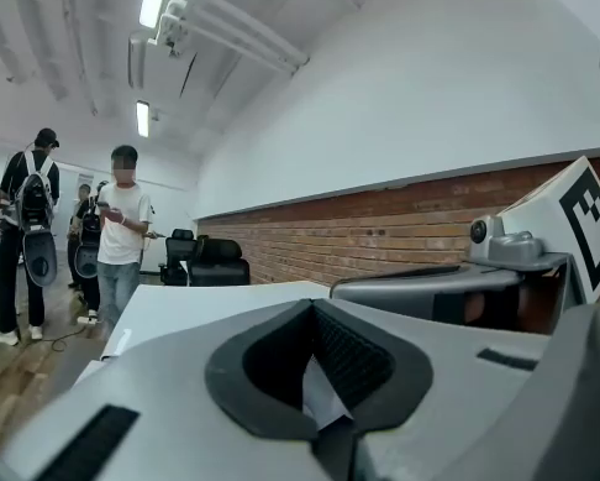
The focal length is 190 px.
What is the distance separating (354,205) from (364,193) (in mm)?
95

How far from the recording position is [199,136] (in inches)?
131.83

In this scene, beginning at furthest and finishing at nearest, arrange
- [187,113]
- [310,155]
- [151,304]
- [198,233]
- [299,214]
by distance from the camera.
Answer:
[198,233]
[187,113]
[299,214]
[310,155]
[151,304]

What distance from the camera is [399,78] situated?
2.223ft

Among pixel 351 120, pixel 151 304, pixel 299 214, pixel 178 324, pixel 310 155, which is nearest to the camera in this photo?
pixel 178 324

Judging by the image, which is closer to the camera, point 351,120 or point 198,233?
point 351,120

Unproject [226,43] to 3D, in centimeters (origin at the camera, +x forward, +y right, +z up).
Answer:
(103.1, -68.2, 167.8)

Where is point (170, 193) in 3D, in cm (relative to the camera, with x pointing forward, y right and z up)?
(395.0, -315.5, 104.0)

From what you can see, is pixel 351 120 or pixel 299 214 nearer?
pixel 351 120

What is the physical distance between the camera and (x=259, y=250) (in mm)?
1879

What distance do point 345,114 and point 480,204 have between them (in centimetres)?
89.1

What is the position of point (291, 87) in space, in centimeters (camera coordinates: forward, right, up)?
(143.4, -9.2, 147.0)

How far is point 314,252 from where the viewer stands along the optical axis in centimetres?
130.6

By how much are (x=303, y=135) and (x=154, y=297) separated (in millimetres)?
1347

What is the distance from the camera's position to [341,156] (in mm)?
984

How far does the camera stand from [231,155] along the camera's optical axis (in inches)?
97.57

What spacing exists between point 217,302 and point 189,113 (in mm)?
3770

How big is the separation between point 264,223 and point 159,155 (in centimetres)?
391.0

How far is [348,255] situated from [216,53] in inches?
105.60

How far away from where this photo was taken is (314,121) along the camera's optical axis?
3.836ft

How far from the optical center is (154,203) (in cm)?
373.9

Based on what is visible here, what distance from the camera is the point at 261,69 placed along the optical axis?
5.555ft

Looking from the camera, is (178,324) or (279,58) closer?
(178,324)
